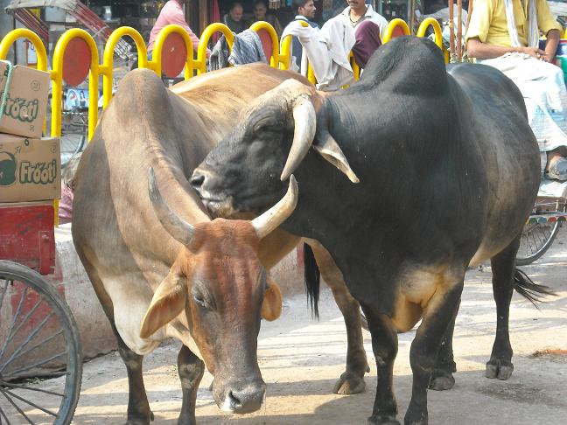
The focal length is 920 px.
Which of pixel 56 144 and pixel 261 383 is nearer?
pixel 261 383

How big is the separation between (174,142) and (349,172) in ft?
2.90

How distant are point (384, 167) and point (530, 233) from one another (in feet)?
15.1

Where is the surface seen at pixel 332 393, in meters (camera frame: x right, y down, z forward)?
(0.27, 1.00, 5.03)

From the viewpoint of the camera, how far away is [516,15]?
770cm

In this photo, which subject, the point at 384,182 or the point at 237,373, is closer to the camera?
the point at 237,373

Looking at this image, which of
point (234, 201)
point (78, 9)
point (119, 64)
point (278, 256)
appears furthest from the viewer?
point (78, 9)

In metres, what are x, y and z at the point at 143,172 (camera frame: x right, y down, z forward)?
(-0.60, -0.17, 3.88)

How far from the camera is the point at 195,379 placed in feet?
13.3

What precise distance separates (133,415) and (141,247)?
3.14 ft

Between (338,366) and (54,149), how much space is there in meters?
2.26

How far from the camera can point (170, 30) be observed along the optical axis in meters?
6.23

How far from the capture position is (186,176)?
4188mm

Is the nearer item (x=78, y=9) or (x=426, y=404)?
(x=426, y=404)

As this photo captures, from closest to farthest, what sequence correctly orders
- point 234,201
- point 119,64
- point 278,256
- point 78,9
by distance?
point 234,201 < point 278,256 < point 119,64 < point 78,9

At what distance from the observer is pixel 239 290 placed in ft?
10.5

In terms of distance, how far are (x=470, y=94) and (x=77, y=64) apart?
2390 millimetres

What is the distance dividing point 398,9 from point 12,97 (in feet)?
37.5

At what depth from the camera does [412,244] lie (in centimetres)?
412

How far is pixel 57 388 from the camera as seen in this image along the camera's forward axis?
194 inches

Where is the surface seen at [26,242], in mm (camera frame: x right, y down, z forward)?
(-1128, 133, 4020)

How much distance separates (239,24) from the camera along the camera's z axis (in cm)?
1309

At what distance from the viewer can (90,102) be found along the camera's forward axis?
570 centimetres
